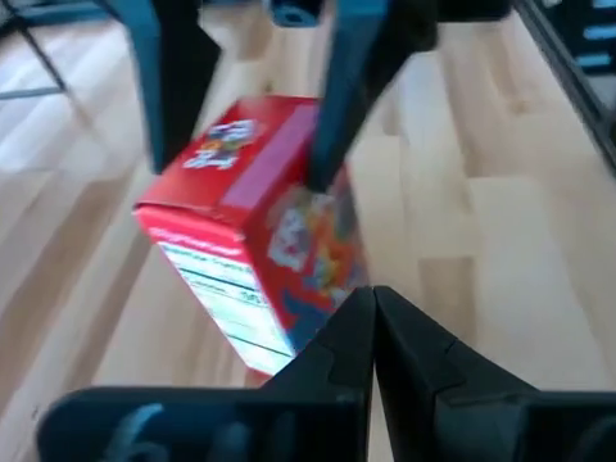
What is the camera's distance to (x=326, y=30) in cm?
50.0

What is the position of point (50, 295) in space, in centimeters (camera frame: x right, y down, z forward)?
(-17.2, 4.4, 29.0)

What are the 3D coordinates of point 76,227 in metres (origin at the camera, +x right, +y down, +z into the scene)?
(-0.178, -0.002, 0.334)

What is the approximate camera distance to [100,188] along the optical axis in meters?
0.364

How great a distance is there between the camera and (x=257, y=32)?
0.530m

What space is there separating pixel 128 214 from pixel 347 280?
0.218 meters

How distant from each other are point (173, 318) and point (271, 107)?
0.506ft

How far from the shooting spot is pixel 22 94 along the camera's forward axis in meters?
0.524

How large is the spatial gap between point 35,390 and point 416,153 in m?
0.291

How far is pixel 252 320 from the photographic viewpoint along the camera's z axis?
15.8cm

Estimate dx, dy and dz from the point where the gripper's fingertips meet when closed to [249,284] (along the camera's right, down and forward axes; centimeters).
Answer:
(-3.7, -0.3, 2.9)

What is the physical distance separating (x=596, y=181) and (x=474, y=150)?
8.5 centimetres

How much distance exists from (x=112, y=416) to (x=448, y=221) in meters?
0.257

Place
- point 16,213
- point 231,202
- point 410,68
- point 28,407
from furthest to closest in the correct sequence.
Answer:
point 410,68, point 16,213, point 28,407, point 231,202

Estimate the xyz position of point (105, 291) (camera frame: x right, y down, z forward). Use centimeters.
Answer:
(-13.3, 4.0, 28.3)

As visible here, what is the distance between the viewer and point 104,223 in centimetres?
33.1

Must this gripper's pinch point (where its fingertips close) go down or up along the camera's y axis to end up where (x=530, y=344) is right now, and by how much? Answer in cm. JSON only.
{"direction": "down", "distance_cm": 3.8}

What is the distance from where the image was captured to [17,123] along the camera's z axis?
1.552 ft

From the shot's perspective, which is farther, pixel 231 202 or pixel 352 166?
pixel 352 166

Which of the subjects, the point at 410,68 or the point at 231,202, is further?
the point at 410,68

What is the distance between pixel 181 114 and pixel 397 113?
0.760 ft

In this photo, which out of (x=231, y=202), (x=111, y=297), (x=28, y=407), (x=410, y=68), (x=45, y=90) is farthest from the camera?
(x=45, y=90)

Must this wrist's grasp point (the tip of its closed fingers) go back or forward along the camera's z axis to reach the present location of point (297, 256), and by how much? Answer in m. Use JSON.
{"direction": "forward", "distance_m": 0.039}

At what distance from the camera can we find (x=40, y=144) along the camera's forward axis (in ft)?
1.423

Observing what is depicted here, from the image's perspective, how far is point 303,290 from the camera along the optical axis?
15.5cm

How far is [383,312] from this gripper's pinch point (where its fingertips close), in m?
0.021

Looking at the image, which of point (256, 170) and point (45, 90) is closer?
point (256, 170)
